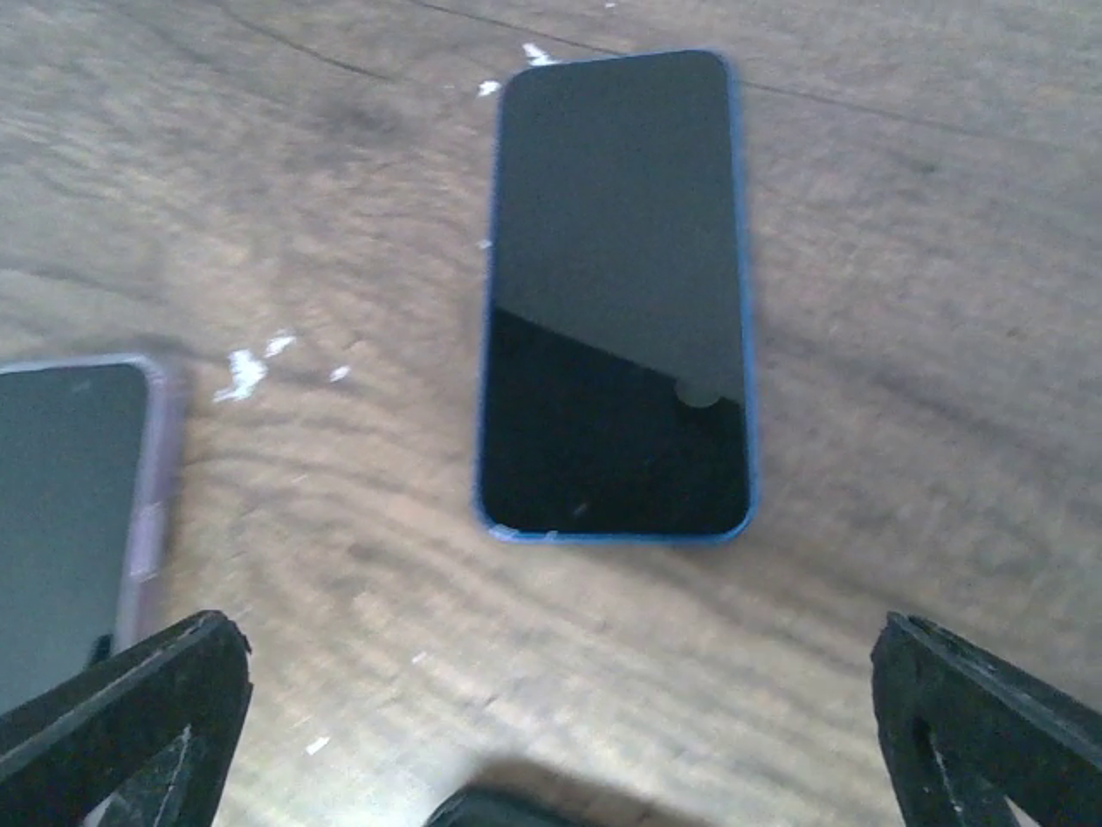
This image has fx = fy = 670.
1. What depth would a depth sensor at the camera report for the phone located at x=617, y=417? A rough figure will do.
Maybe 17 cm.
2. I'd like to know the width of the phone located at x=617, y=417. A rough figure will do.
7 cm
